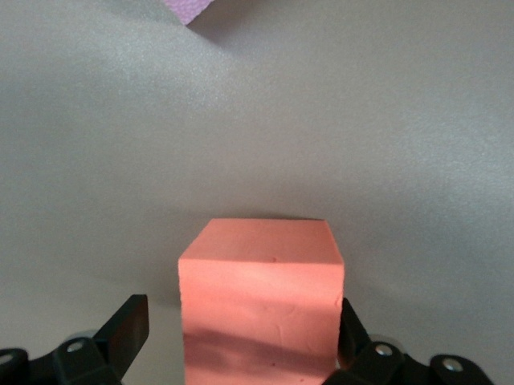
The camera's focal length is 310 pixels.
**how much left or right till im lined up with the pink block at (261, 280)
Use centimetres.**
1.1 right

